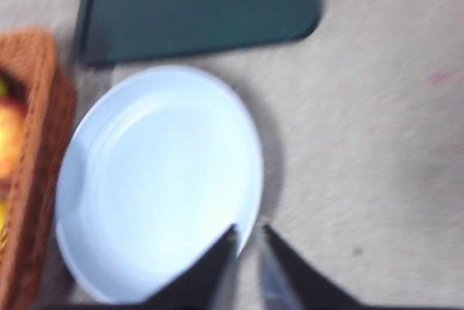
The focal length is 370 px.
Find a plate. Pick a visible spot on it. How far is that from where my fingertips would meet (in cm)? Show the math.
Where the fingertips would meet: pixel (252, 250), depth ≈ 12.3 cm
Plate: pixel (163, 165), depth ≈ 33.0 cm
Forward = object depth - fingertip depth = 33.0 - 12.3 = 20.7 cm
Right of the fingertips ≈ -7.7 cm
Down from the fingertips ≈ -2.5 cm
Total distance = √(forward² + right² + down²) = √(20.7² + (-7.7)² + (-2.5)²) = 22.2 cm
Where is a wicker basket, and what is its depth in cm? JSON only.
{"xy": [23, 54], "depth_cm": 36.5}
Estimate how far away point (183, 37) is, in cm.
34.7
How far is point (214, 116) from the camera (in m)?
0.321
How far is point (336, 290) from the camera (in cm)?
8.6
